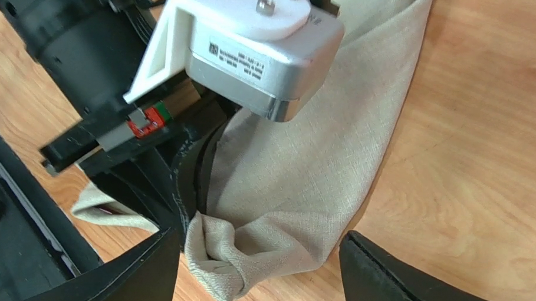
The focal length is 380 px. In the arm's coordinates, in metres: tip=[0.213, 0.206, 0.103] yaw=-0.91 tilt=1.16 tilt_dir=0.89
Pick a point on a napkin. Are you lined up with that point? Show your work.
Napkin: pixel (239, 264)
Going straight down, the gripper lands at: (325, 253)
Gap right in the picture ≈ -0.025 m
Gap up in the picture ≈ -0.008 m
Picture right, in the arm's axes = (cos(yaw), sin(yaw)) = (cos(-0.91), sin(-0.91)) = (0.614, -0.790)
Picture up, in the arm's axes = (-sin(yaw), cos(yaw)) = (0.790, 0.614)
Move = gap right × picture right + gap up × picture up = -0.025 × (0.614, -0.790) + (-0.008) × (0.790, 0.614) = (-0.022, 0.015) m
Goal = tip + move = (0.213, 0.206) + (-0.022, 0.015) = (0.191, 0.221) m
Length of the move = √((-0.022)² + 0.015²) = 0.027 m
Lined up (within 0.02 m)? 0.027 ≥ 0.02, so no
